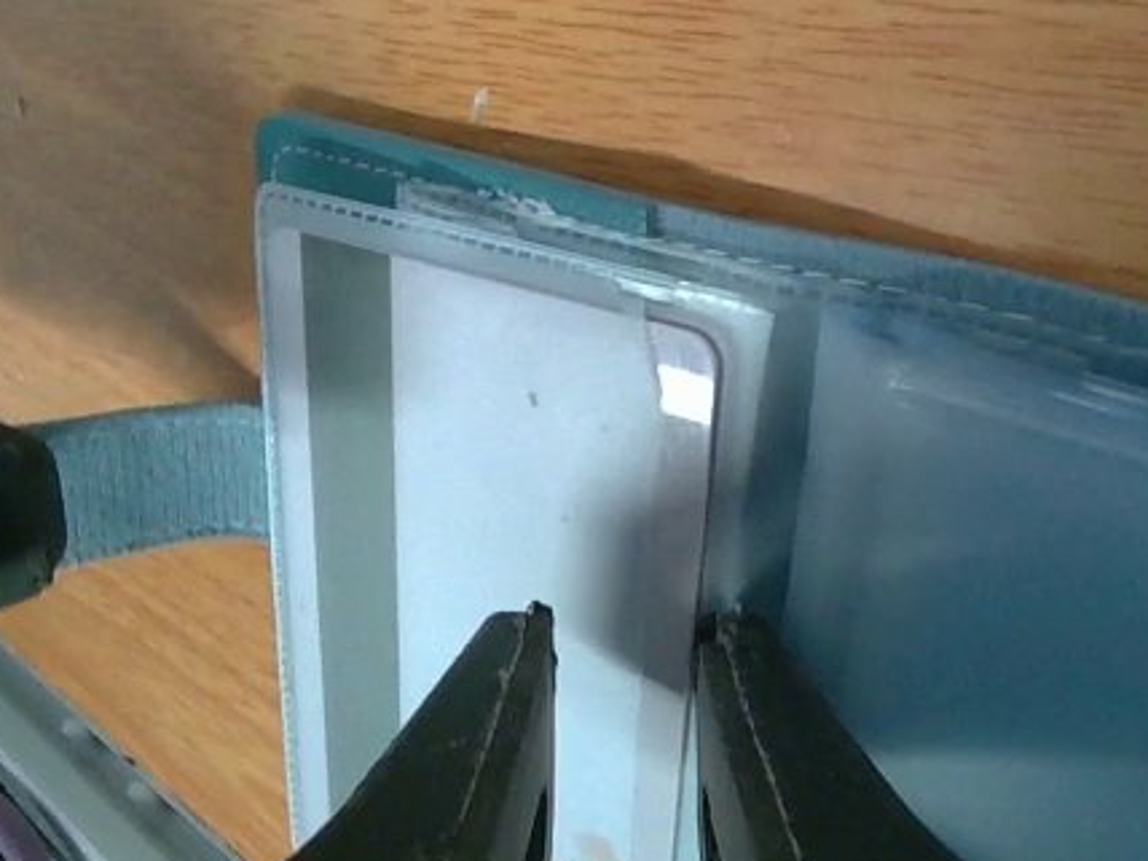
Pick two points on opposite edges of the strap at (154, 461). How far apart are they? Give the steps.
True span ≈ 1.6 cm
Edge pixels: (147, 411), (167, 546)
Apparent span = √((167 − 147)² + (546 − 411)²) = 136 px
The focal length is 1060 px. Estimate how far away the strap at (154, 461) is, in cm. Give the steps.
Depth = focal length × true span ÷ apparent span = 1060 × 1.6 ÷ 136 = 12.5 cm
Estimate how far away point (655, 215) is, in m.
0.096
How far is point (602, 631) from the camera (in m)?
0.101
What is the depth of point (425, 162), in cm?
11.2
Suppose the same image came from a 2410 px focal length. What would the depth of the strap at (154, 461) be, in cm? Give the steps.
Depth = focal length × true span ÷ apparent span = 2410 × 1.6 ÷ 136 = 28.4 cm
